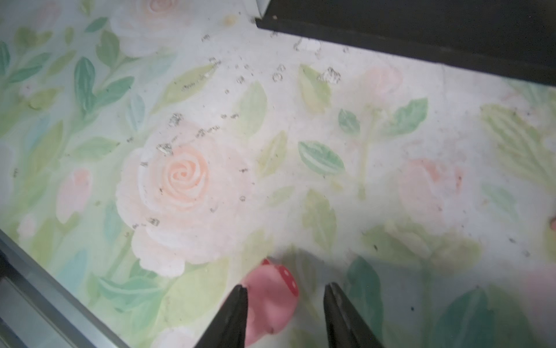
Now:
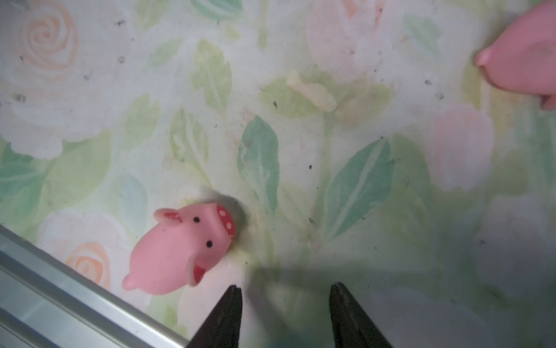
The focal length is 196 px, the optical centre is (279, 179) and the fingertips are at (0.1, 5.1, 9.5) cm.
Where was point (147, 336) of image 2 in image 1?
out of view
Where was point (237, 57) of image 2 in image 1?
[340, 205]
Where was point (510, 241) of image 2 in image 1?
out of view
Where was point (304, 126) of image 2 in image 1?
[403, 270]
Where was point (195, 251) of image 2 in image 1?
out of view
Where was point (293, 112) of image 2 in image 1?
[392, 256]
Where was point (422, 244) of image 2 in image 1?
out of view
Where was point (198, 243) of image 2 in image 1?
out of view
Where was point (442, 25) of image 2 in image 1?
[515, 193]
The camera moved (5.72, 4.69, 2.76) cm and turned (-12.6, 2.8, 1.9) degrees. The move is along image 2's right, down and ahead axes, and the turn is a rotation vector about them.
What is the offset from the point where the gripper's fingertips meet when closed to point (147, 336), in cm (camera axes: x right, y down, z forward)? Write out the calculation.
In image 1: out of view, so can't triangulate
Depth ≈ 11.1 cm
Right of the camera ≈ -7.6 cm
Down from the camera ≈ 8.3 cm
From the fingertips = (right, down, depth) − fingertips = (-7.6, 8.3, 11.1) − (0.1, 5.1, 9.5) = (-7.7, 3.2, 1.6) cm
Would closing now pinch that exact spot? no
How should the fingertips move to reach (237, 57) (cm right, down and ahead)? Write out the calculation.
In image 1: (340, 205)
Lens distortion: small, but non-square pixels can throw off triangulation
Depth ≈ 10.5 cm
Right of the camera ≈ -2.3 cm
Down from the camera ≈ -6.1 cm
From the fingertips = (right, down, depth) − fingertips = (-2.3, -6.1, 10.5) − (0.1, 5.1, 9.5) = (-2.4, -11.2, 1.0) cm
Would closing now pinch that exact spot? no
